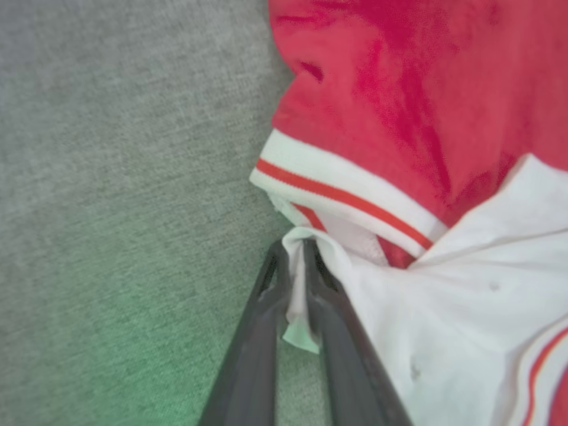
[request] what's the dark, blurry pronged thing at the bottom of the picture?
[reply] it looks like the fingers of a gripper.
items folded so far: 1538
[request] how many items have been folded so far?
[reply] 1538 items have been folded so far.
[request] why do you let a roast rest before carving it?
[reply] so it keeps its juices
[request] If you measured straight from the point at <386, 149> to the point at <306, 67> with a ruler, what would you get? Tell me briefly.
[reply] They're about 3.9cm apart.
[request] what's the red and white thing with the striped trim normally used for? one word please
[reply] wearing
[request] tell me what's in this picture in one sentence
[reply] a crumpled red and white garment with striped trim lies on a grey fabric-like surface, with dark gripper fingers at its edge.
